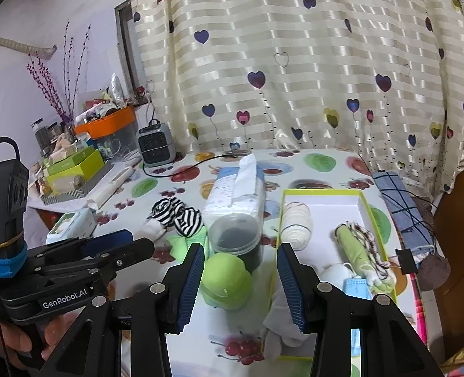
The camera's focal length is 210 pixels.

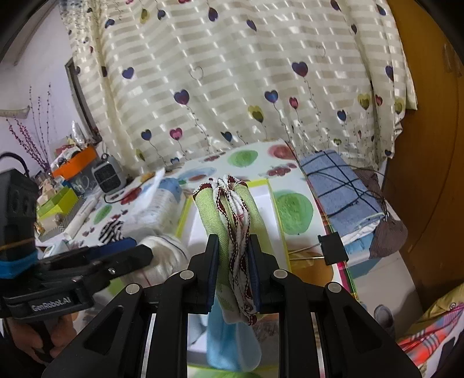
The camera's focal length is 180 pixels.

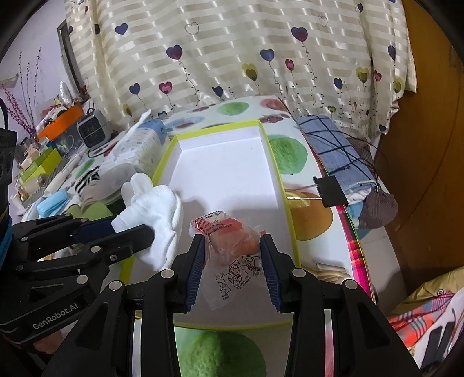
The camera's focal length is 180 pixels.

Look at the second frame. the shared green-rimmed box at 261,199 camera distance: 31.8 centimeters
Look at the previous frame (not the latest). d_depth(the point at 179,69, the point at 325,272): 32.0 centimeters
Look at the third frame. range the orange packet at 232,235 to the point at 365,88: 83.9 centimeters
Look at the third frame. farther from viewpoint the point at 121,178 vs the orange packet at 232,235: the point at 121,178
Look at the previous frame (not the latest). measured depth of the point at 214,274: 8.4 centimeters
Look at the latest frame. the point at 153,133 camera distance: 27.2 centimeters
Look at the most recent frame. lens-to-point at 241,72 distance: 53.5 centimeters
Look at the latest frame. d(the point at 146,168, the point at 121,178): 4.7 centimeters
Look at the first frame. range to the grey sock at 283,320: 14.9 centimeters
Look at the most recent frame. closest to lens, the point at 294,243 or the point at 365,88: the point at 294,243
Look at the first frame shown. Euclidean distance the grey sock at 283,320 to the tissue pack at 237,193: 18.5 centimeters
